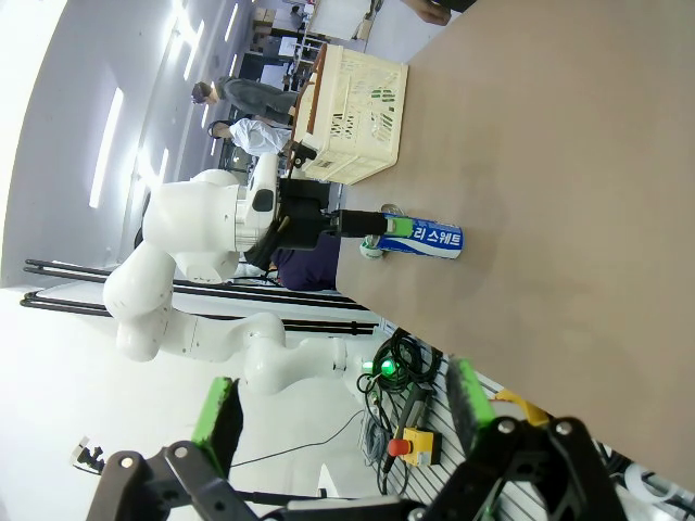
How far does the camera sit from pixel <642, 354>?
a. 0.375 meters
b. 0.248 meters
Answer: b
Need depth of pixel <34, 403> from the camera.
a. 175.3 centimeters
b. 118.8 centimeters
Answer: b
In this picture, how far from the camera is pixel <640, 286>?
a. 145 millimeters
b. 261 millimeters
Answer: b
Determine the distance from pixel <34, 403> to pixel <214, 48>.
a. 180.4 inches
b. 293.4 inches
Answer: a
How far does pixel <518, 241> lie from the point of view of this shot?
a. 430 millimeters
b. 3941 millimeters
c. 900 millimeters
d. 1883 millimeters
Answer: a
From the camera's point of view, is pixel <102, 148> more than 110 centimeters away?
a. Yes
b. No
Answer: a
